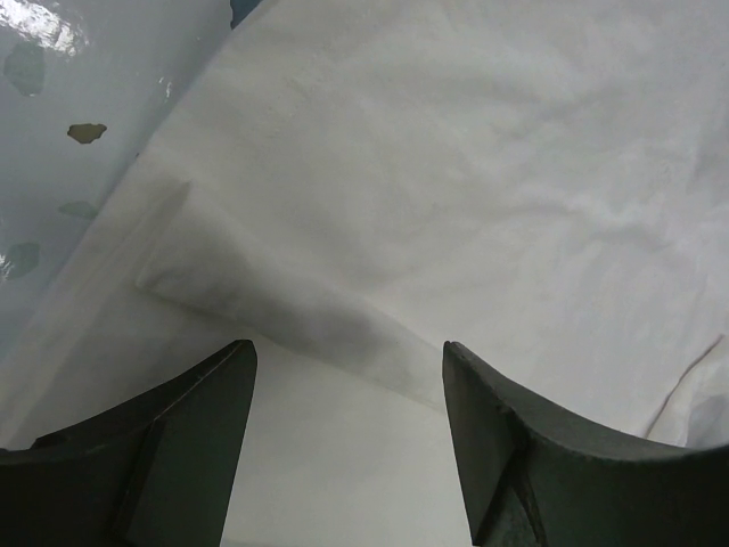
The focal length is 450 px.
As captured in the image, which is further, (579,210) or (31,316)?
(579,210)

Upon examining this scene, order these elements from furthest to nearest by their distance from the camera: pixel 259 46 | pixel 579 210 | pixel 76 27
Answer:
pixel 579 210 > pixel 259 46 > pixel 76 27

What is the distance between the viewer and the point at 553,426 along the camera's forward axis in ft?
0.258

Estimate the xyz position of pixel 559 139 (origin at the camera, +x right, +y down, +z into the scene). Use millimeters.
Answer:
(90, -66, 212)

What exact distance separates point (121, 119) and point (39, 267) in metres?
0.046

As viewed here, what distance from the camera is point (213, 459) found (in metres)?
0.107

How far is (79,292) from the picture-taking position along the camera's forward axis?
4.95 inches

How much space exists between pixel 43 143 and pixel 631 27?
254 mm

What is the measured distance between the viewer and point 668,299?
12.28 inches

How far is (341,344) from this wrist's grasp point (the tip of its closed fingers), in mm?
30

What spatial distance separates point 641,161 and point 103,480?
11.32 inches

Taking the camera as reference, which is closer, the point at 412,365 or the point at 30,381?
the point at 30,381

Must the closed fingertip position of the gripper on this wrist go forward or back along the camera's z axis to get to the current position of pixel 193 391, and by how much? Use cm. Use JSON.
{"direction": "back", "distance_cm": 5.1}

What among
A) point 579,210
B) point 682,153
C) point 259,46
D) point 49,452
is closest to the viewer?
point 49,452

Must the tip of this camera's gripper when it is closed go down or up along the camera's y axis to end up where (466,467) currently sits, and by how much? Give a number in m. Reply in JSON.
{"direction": "down", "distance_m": 0.025}

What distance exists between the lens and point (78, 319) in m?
0.127

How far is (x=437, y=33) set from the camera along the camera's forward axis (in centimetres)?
16.4

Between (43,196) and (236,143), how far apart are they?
5.3 centimetres

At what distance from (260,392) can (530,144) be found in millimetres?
159

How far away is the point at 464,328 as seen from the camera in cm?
21.1

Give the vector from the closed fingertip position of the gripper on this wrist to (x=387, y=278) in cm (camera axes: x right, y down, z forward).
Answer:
(1.5, -2.4, 3.2)

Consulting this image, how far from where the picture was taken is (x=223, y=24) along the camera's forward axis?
12.7cm

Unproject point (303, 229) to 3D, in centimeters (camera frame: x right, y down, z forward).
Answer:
(-2.4, -1.7, 15.6)

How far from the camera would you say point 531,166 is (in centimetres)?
20.7

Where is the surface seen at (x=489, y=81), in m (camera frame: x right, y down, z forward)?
(0.048, -0.080, 0.181)

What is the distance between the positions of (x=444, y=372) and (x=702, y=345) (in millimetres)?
335

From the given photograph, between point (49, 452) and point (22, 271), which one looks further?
point (22, 271)
